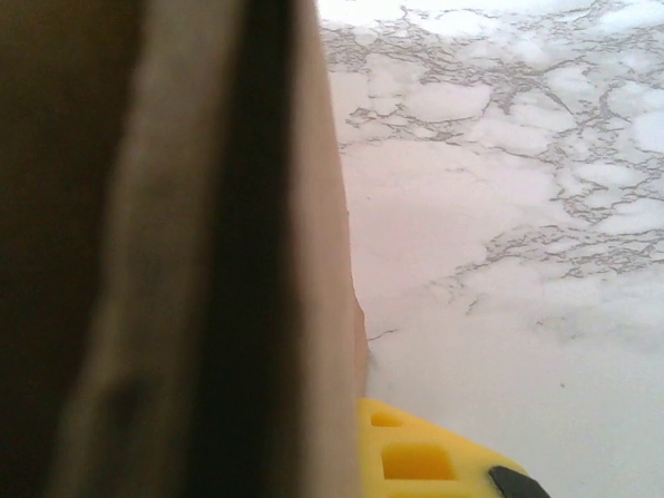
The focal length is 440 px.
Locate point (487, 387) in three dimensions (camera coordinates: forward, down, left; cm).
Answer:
(15.4, 4.9, -5.5)

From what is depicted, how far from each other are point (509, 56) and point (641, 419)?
0.17 m

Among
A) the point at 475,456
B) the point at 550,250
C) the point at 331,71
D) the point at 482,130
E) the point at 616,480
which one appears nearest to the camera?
the point at 475,456

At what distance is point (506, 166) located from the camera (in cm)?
18.8

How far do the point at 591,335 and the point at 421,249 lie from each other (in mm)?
69

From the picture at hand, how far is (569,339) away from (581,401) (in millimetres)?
22

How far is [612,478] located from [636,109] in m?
0.15

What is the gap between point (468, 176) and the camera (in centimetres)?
18.9

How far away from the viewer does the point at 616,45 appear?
0.21 meters

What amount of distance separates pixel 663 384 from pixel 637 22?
0.17 meters

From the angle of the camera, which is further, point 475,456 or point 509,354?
point 509,354

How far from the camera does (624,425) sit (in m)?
0.14

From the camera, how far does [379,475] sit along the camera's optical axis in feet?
0.20

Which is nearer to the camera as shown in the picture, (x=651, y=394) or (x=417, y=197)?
(x=651, y=394)

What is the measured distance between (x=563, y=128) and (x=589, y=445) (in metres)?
0.13

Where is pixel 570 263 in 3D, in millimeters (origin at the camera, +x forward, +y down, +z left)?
(169, 6, -92)

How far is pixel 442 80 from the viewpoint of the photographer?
0.692 feet

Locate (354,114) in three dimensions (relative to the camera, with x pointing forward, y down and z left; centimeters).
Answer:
(20.9, -6.4, -1.1)

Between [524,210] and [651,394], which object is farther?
[524,210]

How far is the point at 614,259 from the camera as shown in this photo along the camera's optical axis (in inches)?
6.58

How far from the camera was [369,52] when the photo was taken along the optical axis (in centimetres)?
22.4

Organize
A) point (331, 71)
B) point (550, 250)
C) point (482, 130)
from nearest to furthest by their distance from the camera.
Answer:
point (550, 250), point (482, 130), point (331, 71)

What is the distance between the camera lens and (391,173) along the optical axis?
19.4 centimetres
